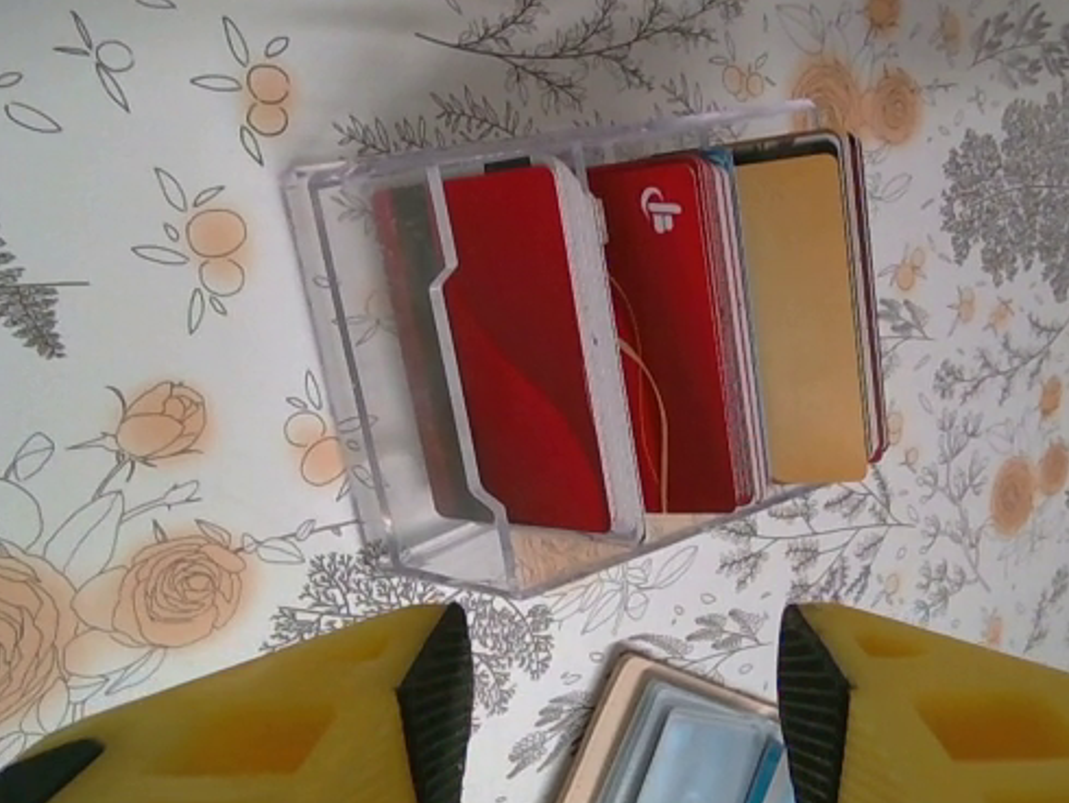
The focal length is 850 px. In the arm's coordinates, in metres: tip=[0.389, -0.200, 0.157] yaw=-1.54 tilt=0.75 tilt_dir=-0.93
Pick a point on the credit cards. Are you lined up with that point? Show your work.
Credit cards: pixel (657, 352)
Where the gripper would land if lowered vertically: (275, 454)
Offset right in the image ≈ 0.073 m
Offset up in the image ≈ 0.023 m
Image right, in the arm's axes = (cos(yaw), sin(yaw)) = (cos(-1.54), sin(-1.54)) = (0.031, -1.000)
Image up, in the arm's axes = (-sin(yaw), cos(yaw)) = (1.000, 0.031)
Move = offset right * image right + offset up * image up = 0.073 * (0.031, -1.000) + 0.023 * (1.000, 0.031) = (0.025, -0.072) m
Goal = tip + move = (0.389, -0.200) + (0.025, -0.072) = (0.414, -0.272) m
Distance to move = sqrt(0.025^2 + (-0.072)^2) = 0.076 m
Lined up (within 0.02 m)? 0.076 >= 0.02, so no
